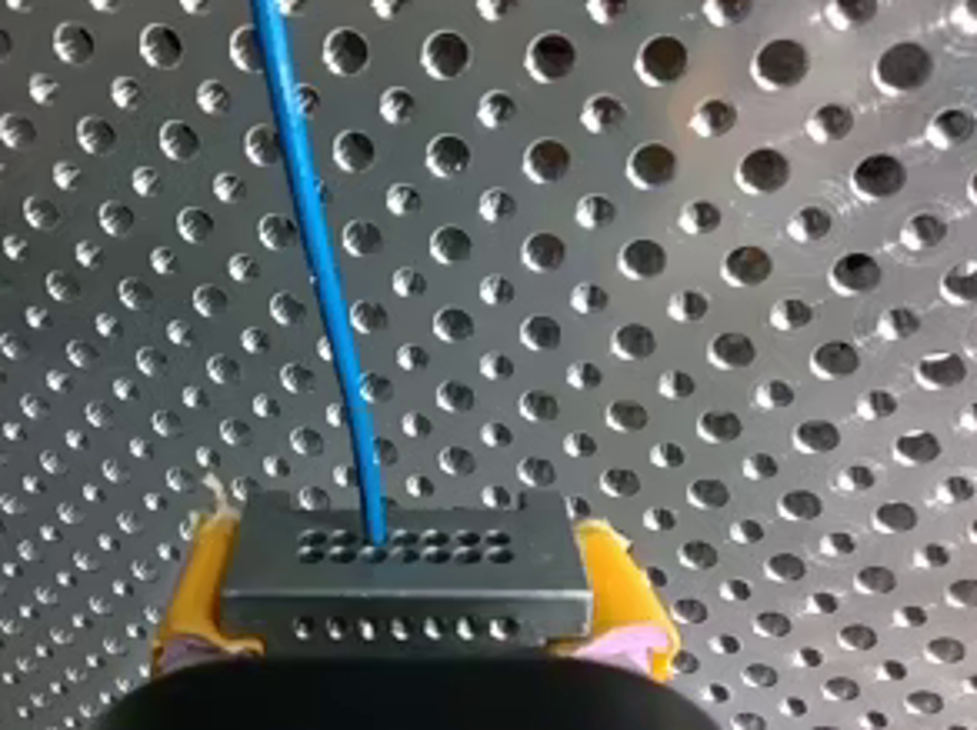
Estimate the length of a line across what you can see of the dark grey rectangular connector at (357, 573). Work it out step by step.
Physical span ~ 3.8 cm
Edges: (228, 573), (585, 573)
Apparent span = 585 - 228 = 357 px
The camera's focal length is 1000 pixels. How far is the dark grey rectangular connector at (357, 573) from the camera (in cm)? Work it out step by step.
Depth = focal length * physical span / apparent span = 1000 * 3.8 / 357 = 10.6 cm
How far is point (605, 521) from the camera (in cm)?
25.1
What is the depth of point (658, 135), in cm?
19.1
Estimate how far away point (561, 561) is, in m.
0.110
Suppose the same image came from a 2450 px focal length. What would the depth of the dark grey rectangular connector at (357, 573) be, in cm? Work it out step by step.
Depth = focal length * physical span / apparent span = 2450 * 3.8 / 357 = 26.1 cm
